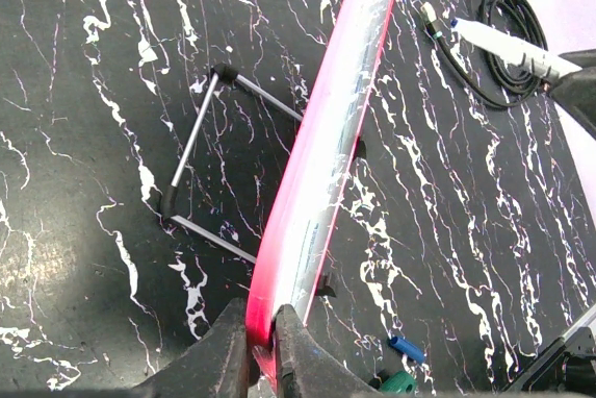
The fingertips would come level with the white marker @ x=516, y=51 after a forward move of 4.6 in.
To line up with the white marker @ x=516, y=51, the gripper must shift right.
